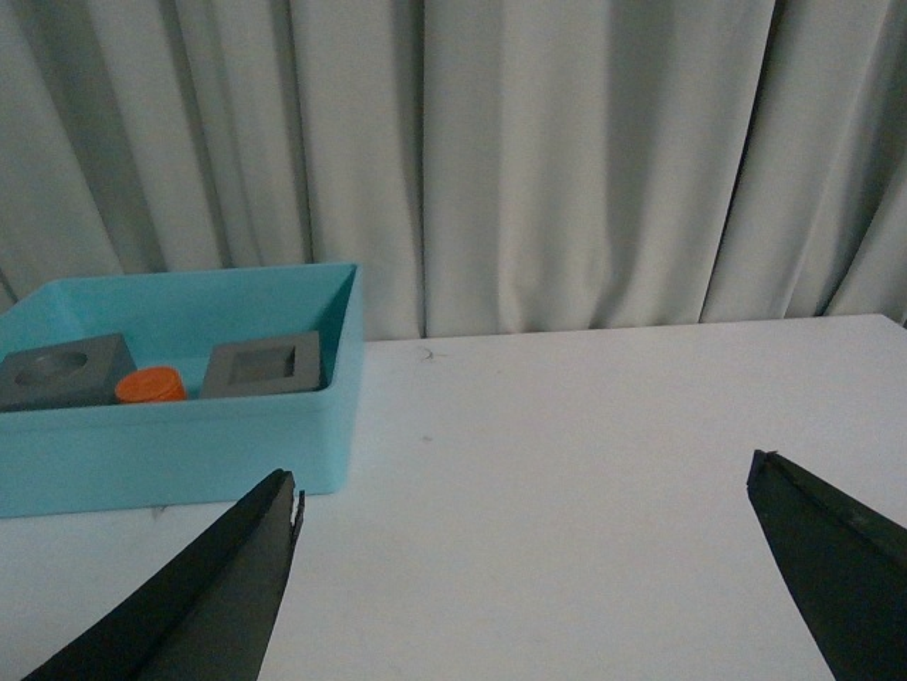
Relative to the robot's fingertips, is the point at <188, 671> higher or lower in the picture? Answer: lower
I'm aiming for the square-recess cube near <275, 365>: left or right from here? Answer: left
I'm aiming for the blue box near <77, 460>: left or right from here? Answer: left
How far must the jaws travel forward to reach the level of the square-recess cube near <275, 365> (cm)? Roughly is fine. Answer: 32 centimetres
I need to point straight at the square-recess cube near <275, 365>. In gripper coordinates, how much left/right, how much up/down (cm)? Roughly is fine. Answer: 16 centimetres to the left, then 18 centimetres down
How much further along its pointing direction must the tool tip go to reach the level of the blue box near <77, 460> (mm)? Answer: 232 millimetres
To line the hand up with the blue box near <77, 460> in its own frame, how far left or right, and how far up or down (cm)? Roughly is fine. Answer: 28 centimetres to the left, then 20 centimetres down
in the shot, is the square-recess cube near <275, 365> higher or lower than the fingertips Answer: higher
